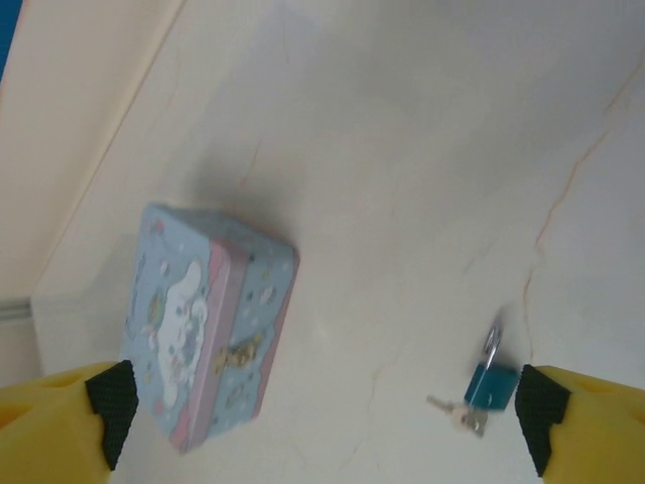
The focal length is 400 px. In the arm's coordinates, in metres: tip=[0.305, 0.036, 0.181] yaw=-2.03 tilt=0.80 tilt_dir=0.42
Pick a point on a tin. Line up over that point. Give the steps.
Tin: at (207, 334)
Where the gripper would land: (511, 304)
Offset right in the image ≈ -0.184 m
Offset up in the image ≈ -0.031 m
Image right, in the arm's axes = (cos(yaw), sin(yaw)) = (cos(-2.03), sin(-2.03)) = (-0.443, -0.896)
Image up, in the arm's axes = (-sin(yaw), cos(yaw)) = (0.896, -0.443)
Move = offset right × image right + offset up × image up = -0.184 × (-0.443, -0.896) + (-0.031) × (0.896, -0.443) = (0.054, 0.179) m
Target = tip + move = (0.305, 0.036) + (0.054, 0.179) = (0.359, 0.215) m
Distance to move = √(0.054² + 0.179²) = 0.187 m
Lined up before the move (within 0.02 m)? 0.187 ≥ 0.02, so no
